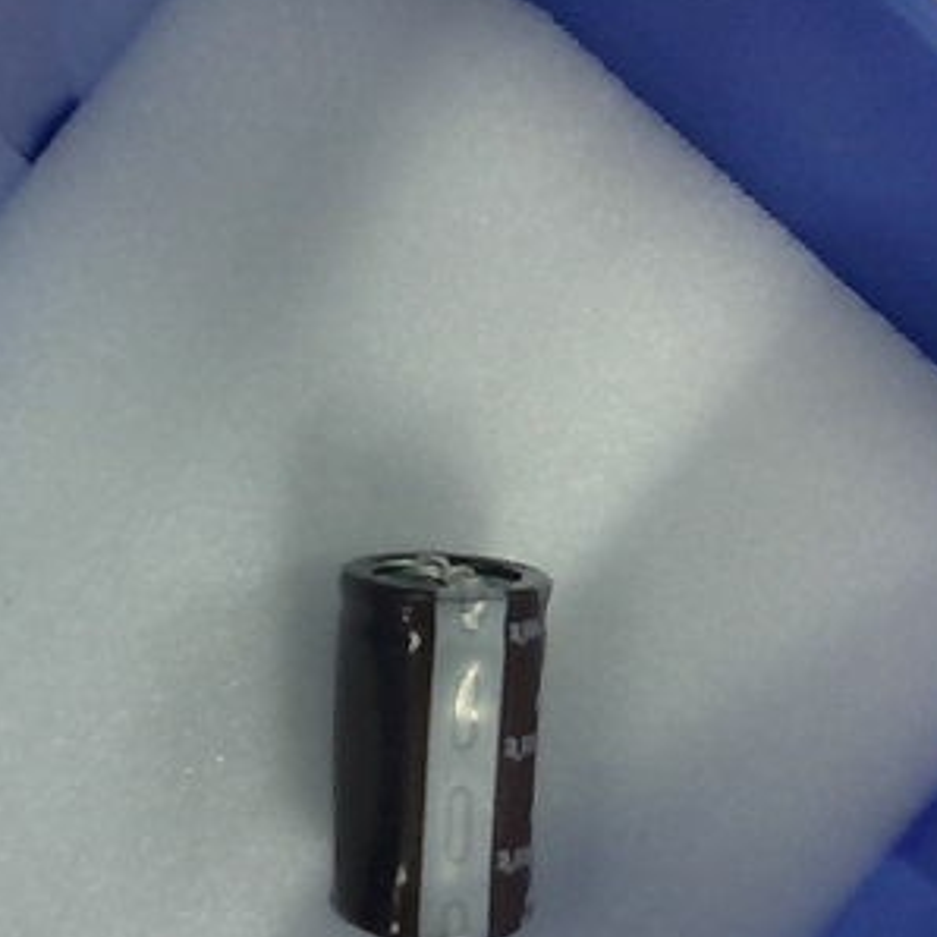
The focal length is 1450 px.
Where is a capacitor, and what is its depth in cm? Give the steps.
Pixel: (441, 627)
Opposite edges: (333, 742), (537, 756)
Size in pixels = sqrt((537 - 333)^2 + (756 - 742)^2) = 204 px
Real size: about 3.1 cm
Depth = focal length * real size / size in pixels = 1450 * 3.1 / 204 = 22.0 cm
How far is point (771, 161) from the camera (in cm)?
22.8
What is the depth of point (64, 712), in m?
0.236
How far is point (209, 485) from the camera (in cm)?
23.4
